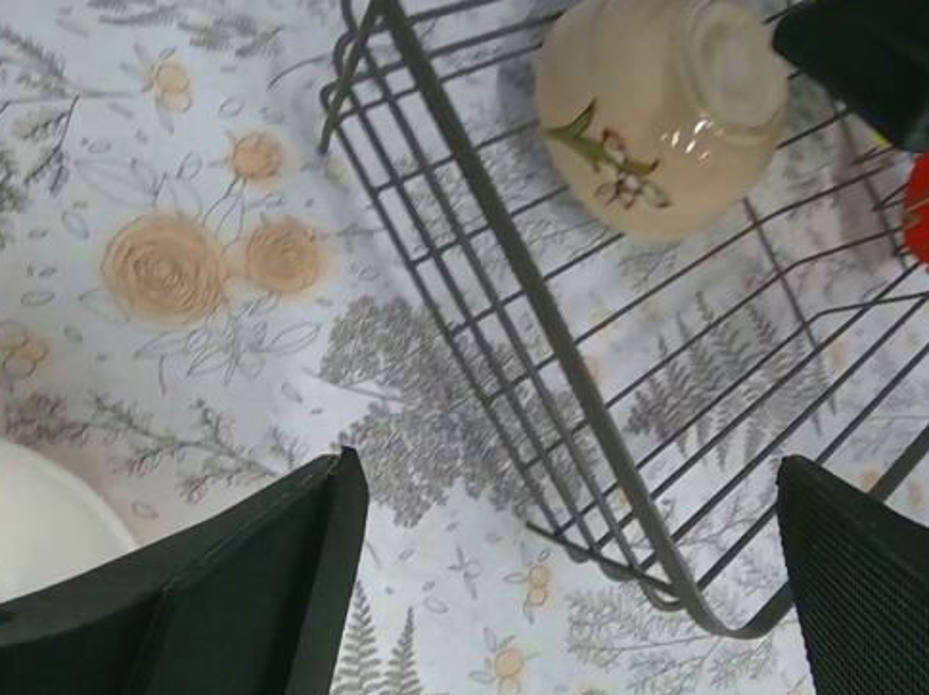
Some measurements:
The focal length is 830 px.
<question>Sideways distance, fingertips to the dish rack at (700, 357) in mm? Roughly is fine. Reply in plain English.</question>
<answer>Roughly 65 mm to the right for the dish rack.</answer>
<question>The beige bowl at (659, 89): how far in front of the fingers, along the direction the hand points in mm? Roughly is fine. Reply in plain English.</question>
<answer>The beige bowl: 209 mm.</answer>
<question>how far do the fingers have to go forward to get to the dish rack
(in mm) Roughly is fine. Reply in plain English.</question>
<answer>I'd say 192 mm.</answer>
<question>distance left right from fingers to the beige bowl in mm? Roughly is fine. Reply in plain English.</question>
<answer>Best guess: 35 mm to the right.</answer>
